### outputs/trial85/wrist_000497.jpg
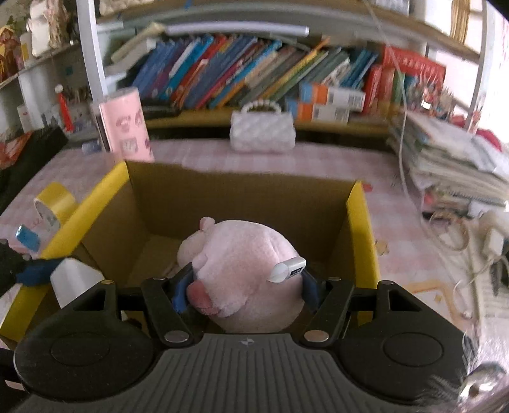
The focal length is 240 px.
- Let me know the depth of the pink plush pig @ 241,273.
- Approx. 105 mm.
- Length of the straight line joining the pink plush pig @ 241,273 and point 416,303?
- Approx. 75 mm.
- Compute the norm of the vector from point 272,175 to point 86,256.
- Approx. 188 mm.
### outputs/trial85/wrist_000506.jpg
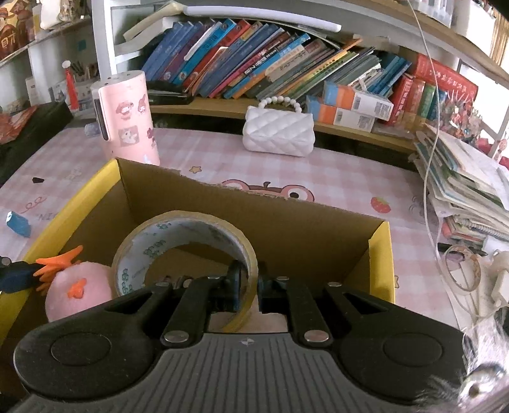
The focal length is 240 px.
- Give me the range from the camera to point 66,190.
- Approx. 329 mm.
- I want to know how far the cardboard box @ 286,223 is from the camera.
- Approx. 179 mm.
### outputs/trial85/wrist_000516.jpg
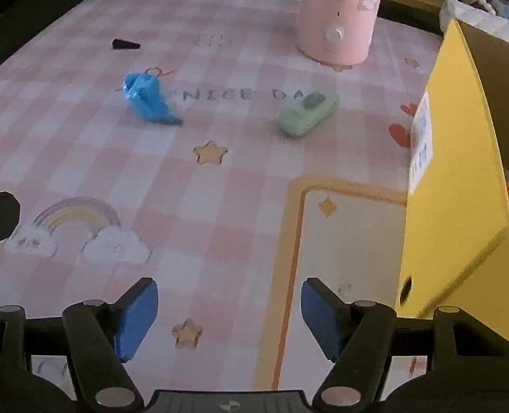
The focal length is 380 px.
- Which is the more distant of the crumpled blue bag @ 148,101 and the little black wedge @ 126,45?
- The little black wedge.
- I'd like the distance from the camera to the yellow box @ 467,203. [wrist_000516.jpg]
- Approx. 160 mm.
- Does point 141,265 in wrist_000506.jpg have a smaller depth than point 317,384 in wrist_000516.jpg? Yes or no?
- Yes.
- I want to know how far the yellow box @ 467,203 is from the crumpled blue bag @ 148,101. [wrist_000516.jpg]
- Approx. 239 mm.
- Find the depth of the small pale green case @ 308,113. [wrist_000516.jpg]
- Approx. 307 mm.
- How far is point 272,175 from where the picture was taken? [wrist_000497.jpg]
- Approx. 204 mm.
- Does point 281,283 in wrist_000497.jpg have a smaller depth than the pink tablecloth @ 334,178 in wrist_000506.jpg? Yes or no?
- Yes.
